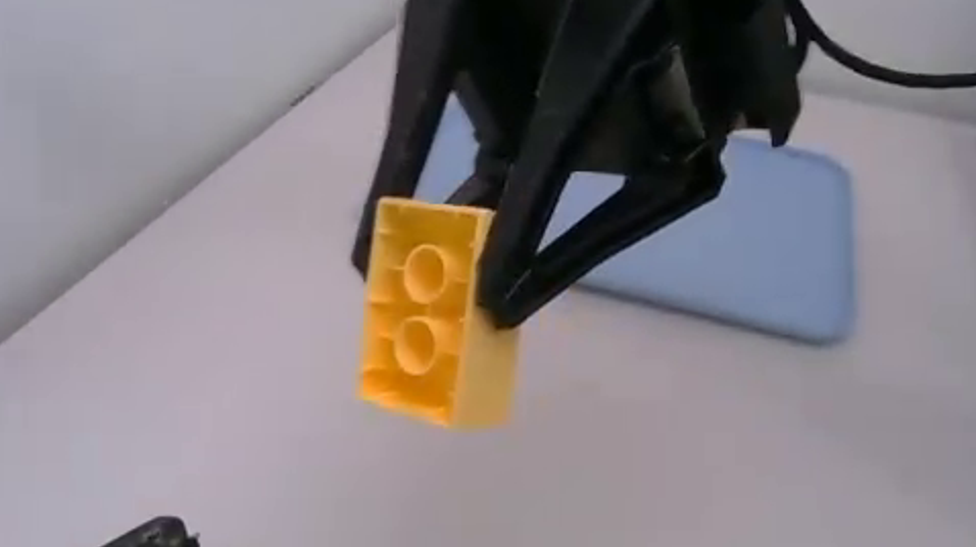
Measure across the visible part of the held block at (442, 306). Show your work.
Real size ≈ 4.7 cm
Opposite edges: (432, 423), (452, 206)
Apparent size = √((452 − 432)² + (423 − 206)²) = 218 px
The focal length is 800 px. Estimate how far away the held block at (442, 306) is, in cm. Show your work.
Depth = focal length × real size / apparent size = 800 × 4.7 / 218 = 17.2 cm
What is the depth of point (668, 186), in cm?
20.0
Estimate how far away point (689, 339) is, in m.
0.56
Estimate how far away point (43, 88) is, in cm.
50.8
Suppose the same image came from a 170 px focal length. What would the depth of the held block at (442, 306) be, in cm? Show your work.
Depth = focal length × real size / apparent size = 170 × 4.7 / 218 = 3.7 cm
